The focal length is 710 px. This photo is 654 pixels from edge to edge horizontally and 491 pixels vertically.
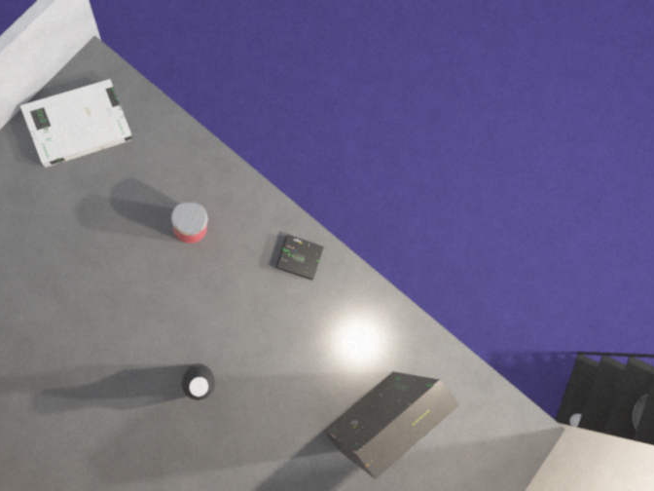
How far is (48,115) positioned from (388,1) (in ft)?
5.04

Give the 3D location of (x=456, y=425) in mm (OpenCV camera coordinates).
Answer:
(279, 385, 1509)

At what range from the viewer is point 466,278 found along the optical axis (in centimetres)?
249.2

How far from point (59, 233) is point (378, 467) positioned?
0.76 meters

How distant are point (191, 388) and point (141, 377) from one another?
25.0cm

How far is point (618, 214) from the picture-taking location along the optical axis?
2635mm

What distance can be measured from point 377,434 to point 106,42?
5.722 ft

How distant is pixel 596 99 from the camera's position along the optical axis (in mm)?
2679

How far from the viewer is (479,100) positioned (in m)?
2.59

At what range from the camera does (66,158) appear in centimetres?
141.5

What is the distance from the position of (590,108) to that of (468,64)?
508 millimetres

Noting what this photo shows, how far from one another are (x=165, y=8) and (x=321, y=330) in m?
1.46

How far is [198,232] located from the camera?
134.0cm

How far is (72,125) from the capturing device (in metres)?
1.41

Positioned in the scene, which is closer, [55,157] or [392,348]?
[55,157]

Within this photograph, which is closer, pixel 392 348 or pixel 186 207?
pixel 186 207

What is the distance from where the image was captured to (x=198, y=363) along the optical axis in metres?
1.42

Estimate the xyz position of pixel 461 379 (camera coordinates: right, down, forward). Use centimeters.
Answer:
(29.2, 29.0, 152.3)

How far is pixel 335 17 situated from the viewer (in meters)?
2.52

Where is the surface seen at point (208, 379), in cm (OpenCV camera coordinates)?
(-21.0, 23.8, 126.3)
